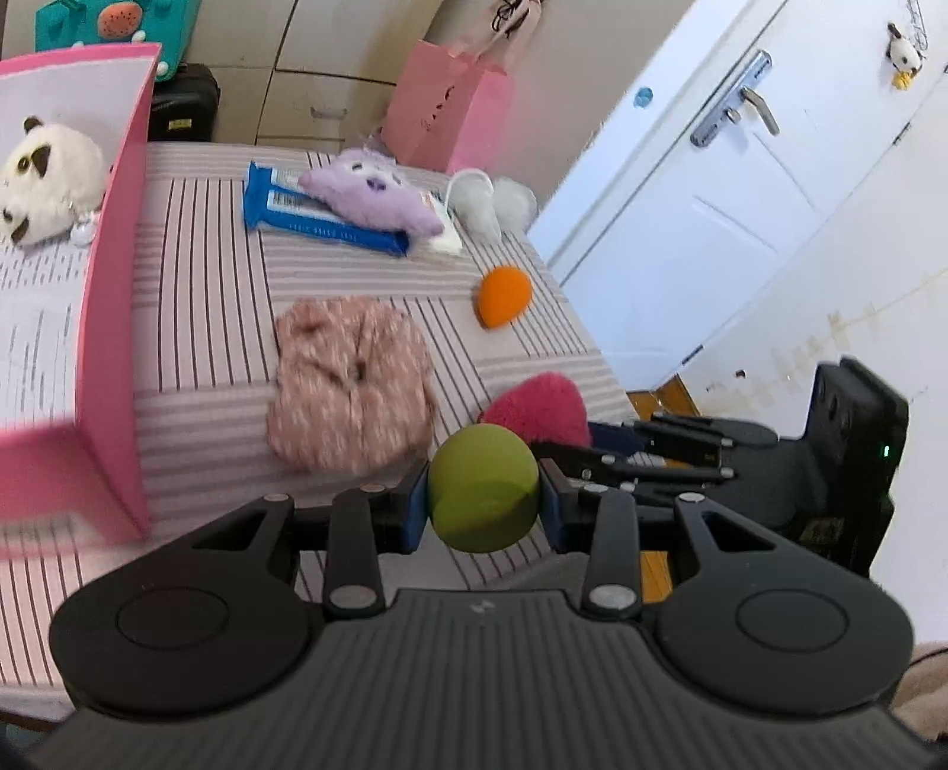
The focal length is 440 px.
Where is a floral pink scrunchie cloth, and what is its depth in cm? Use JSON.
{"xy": [356, 404], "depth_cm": 20.0}
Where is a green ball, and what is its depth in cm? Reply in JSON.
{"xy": [481, 474], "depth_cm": 12.5}
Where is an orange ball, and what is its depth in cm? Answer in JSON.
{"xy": [505, 295], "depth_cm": 32.1}
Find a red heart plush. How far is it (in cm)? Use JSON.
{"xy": [544, 407], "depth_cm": 24.2}
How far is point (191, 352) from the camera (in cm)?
20.3
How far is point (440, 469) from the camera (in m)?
0.131
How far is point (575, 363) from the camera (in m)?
0.362
